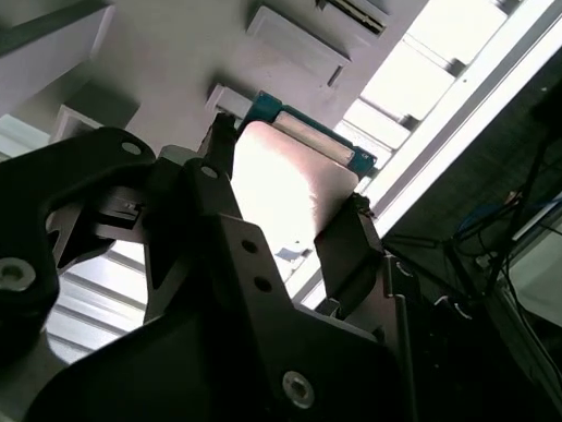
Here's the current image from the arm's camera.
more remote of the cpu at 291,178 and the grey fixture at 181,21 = the grey fixture
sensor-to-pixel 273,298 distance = 7.7 cm
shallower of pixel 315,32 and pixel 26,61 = pixel 26,61
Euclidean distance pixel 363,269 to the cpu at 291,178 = 4.0 cm
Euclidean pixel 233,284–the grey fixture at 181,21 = 19.8 cm
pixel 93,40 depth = 22.7 cm
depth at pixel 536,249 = 122.0 cm
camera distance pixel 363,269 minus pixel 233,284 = 5.2 cm
